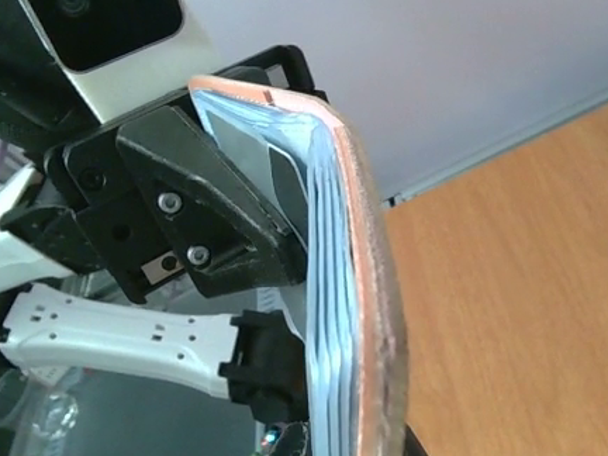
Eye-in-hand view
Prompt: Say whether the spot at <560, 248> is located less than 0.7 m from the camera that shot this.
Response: yes

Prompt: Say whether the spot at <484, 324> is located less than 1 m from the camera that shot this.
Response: yes

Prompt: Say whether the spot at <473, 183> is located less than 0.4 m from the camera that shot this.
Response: no

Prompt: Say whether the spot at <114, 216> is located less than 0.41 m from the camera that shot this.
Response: yes

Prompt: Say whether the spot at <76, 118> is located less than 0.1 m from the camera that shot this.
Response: no

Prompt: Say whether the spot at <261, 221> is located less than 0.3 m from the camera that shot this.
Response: yes

